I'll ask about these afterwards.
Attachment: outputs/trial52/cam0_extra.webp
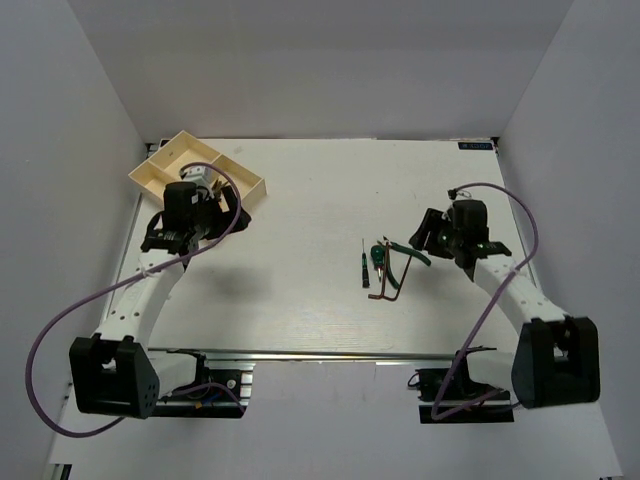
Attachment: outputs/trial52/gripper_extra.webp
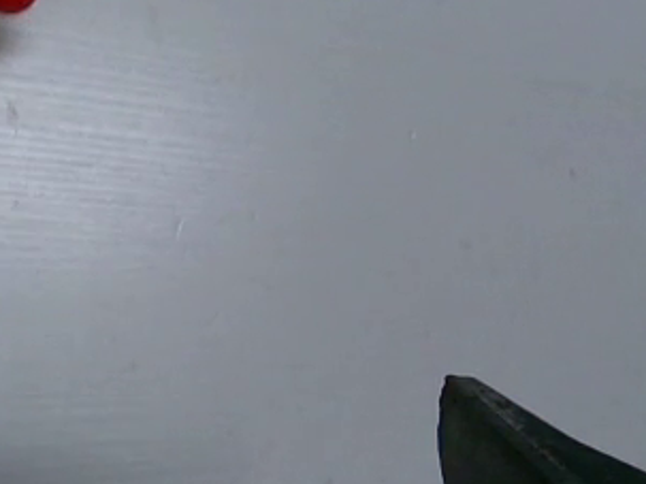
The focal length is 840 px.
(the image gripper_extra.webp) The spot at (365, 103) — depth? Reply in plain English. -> 0.36 m.
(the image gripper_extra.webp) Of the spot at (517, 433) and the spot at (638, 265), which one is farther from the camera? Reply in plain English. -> the spot at (638, 265)
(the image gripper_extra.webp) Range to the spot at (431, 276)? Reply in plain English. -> 0.37 m, roughly.
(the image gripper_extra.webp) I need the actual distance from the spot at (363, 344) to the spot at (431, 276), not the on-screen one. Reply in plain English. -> roughly 0.04 m
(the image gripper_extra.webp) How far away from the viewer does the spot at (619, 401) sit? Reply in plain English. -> Its depth is about 0.42 m.
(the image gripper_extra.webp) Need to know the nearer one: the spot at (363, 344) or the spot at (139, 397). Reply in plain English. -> The spot at (139, 397) is nearer.
